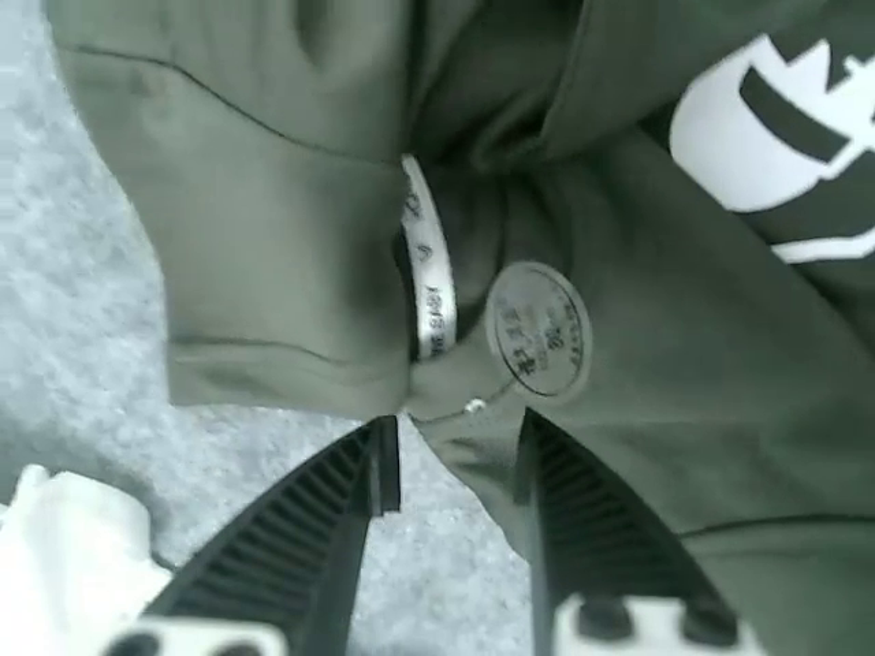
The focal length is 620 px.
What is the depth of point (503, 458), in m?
0.18
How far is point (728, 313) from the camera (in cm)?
16.1
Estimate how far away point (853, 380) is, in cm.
15.9
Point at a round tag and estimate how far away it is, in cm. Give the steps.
Location: (536, 332)
Endpoints: (499, 279), (579, 374)
Size in the image = sqrt((579 - 499)**2 + (374 - 279)**2) = 124 px
Real size ~ 3.4 cm
Distance from the camera = focal length * real size / size in the image = 620 * 3.4 / 124 = 17.0 cm
